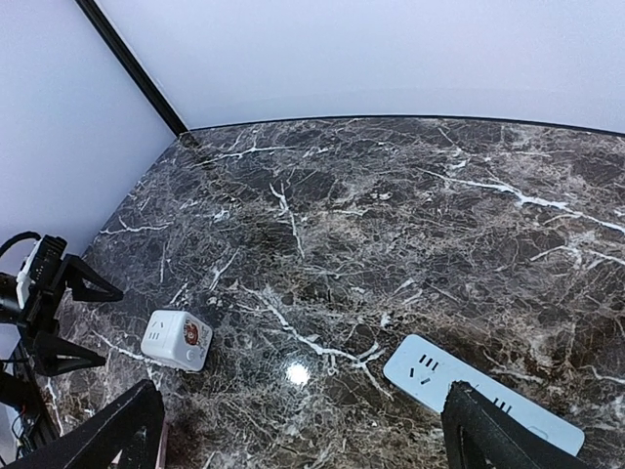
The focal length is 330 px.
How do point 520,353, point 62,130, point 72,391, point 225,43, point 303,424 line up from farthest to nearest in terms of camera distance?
1. point 62,130
2. point 225,43
3. point 72,391
4. point 303,424
5. point 520,353

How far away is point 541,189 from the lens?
315 mm

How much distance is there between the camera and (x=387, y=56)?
17.63 inches

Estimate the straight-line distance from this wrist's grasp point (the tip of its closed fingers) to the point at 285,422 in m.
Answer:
0.226

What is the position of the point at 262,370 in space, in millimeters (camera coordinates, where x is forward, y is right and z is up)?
(328, -43, -141)

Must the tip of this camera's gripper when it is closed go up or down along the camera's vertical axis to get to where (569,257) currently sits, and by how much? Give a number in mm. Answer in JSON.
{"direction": "up", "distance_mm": 30}

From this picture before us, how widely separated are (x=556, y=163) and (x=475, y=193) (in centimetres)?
12.1

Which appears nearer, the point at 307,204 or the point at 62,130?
the point at 307,204

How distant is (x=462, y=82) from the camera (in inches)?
16.41

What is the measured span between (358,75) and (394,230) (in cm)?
28.9

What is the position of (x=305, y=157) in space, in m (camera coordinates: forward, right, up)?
(0.529, 0.003, 0.125)

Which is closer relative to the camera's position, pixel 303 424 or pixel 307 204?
pixel 303 424

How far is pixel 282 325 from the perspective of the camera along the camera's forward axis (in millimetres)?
353

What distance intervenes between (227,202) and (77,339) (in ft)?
1.237

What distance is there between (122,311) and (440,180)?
51.3 cm

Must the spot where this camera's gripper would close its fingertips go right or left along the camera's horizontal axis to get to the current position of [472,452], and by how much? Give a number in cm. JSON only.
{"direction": "right", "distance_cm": 5.0}

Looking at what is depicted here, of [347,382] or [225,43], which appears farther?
[225,43]

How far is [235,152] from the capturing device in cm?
63.6

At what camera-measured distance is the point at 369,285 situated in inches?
13.41

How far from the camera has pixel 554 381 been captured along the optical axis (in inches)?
8.02

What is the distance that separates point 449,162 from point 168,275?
437 millimetres

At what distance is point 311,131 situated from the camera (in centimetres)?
57.4

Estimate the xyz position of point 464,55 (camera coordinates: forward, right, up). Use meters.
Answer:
(0.381, 0.223, 0.249)

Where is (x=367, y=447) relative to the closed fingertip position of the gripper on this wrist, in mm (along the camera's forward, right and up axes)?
(146, 54, -126)

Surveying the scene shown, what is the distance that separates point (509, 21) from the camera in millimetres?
305

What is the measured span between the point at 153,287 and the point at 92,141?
1.611 ft

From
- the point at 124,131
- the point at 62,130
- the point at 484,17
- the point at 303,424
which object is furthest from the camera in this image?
the point at 124,131
